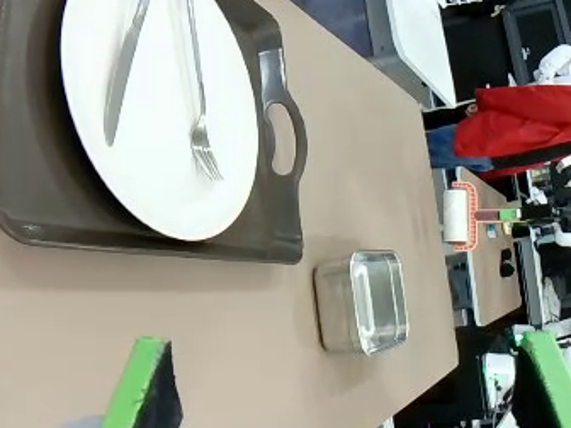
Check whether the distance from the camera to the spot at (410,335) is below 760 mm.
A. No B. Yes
A

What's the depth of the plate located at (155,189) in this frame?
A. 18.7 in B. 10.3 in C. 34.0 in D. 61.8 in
A

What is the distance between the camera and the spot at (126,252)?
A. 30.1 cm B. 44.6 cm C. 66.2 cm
B

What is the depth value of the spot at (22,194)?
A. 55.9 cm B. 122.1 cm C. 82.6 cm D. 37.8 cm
D

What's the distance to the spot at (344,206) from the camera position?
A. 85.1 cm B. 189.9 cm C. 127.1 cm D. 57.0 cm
A

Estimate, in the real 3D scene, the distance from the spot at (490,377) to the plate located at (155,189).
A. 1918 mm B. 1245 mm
A

